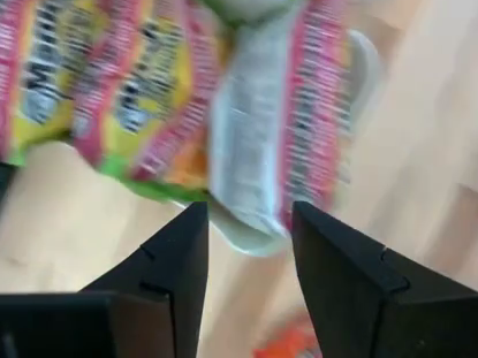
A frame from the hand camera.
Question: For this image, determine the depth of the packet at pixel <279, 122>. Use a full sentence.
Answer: Relative to the camera, the packet at pixel <279, 122> sits at a depth of 18.3 cm.

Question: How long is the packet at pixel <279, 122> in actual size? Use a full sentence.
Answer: Tip to tip, the packet at pixel <279, 122> measures about 11.9 cm.

